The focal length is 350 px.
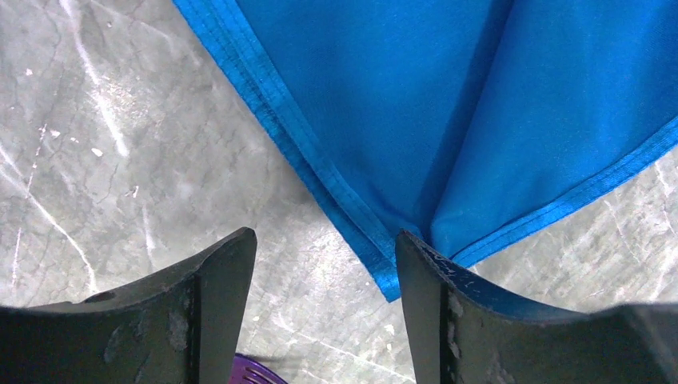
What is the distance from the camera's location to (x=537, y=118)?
5.66 inches

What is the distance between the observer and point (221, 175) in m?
0.148

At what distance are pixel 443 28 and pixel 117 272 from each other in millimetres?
177

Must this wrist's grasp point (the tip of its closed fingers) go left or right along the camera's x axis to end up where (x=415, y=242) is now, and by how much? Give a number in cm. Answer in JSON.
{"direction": "right", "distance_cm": 3.4}

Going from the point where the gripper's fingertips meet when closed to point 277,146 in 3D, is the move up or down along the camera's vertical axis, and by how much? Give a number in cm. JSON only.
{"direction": "up", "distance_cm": 3.7}

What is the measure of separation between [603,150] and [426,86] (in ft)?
0.284

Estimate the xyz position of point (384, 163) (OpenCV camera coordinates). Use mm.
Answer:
(20, -13, 150)

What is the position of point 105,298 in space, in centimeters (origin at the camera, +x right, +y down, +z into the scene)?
(-5.1, 2.3, 7.5)

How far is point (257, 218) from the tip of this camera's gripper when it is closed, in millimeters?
32

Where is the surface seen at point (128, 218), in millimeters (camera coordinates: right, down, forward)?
(-92, 10, 150)

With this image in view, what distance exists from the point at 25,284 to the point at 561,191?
0.249m

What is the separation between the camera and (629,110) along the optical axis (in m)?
0.149

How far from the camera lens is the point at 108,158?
140mm

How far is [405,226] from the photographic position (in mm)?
157

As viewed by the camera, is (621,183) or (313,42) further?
(621,183)

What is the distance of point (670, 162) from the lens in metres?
0.170

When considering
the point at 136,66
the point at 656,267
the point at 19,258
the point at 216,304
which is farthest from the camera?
the point at 656,267

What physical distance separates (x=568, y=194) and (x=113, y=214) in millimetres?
204

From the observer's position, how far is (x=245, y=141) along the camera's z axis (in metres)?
0.144

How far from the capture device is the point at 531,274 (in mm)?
186

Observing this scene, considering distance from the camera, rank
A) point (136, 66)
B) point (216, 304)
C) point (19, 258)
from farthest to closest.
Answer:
point (19, 258), point (136, 66), point (216, 304)

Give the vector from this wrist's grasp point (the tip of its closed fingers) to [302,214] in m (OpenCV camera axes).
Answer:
(-0.010, -0.008, 0.009)

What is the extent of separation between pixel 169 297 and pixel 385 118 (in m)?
0.104

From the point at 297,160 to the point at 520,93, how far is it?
3.75 inches

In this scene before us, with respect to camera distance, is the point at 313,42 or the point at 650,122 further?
the point at 650,122

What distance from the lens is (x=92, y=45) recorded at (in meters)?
0.125
